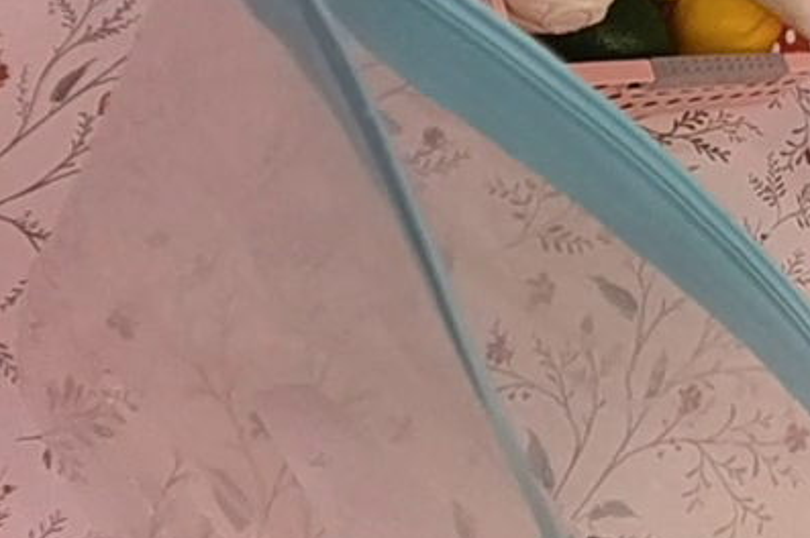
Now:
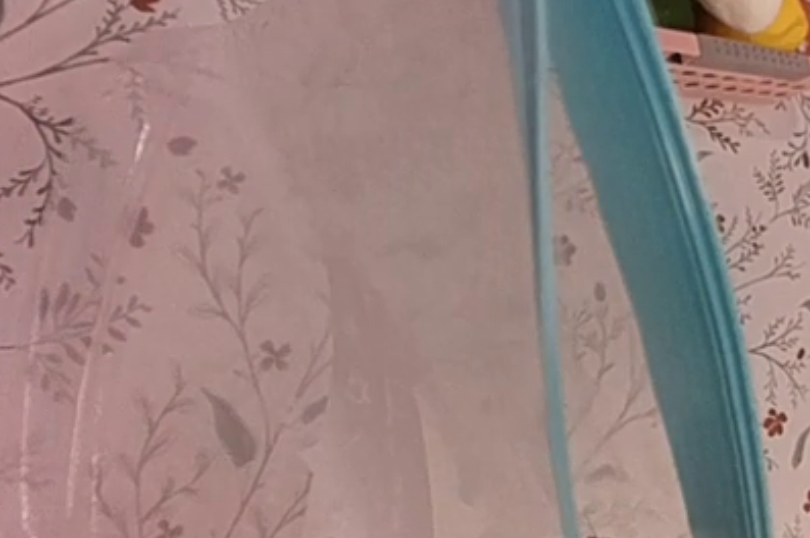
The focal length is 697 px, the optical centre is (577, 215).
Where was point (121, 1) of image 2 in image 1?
[90, 112]
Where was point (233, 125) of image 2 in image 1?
[202, 214]
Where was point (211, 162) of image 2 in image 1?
[185, 251]
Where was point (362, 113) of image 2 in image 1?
[323, 184]
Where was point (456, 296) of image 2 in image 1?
[433, 351]
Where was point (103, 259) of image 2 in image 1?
[99, 353]
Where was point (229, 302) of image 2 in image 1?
[215, 380]
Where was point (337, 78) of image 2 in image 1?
[296, 154]
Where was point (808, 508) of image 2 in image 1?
out of view
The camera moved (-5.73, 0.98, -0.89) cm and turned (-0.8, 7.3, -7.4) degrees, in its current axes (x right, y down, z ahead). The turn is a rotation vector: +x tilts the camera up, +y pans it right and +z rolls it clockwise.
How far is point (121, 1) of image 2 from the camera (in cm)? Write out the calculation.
Match in image 1: (90, 112)
Lens distortion: too large to triangulate
Depth ≈ 25.6 cm
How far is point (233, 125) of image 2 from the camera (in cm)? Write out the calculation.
Match in image 1: (202, 214)
Lens distortion: too large to triangulate
Depth ≈ 27.3 cm
